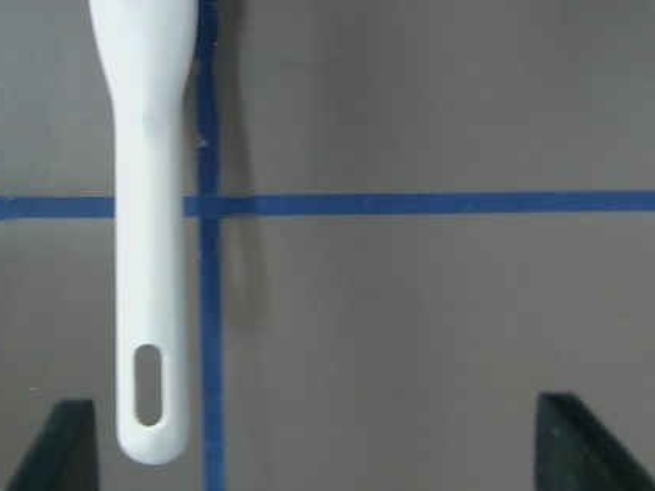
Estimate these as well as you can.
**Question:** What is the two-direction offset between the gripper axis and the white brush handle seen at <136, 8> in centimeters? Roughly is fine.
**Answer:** Left 5 centimeters / up 10 centimeters.

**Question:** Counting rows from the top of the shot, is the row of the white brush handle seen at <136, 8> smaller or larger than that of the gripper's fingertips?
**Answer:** Smaller.

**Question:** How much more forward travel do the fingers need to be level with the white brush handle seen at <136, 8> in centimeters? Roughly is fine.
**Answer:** Around 10 centimeters.

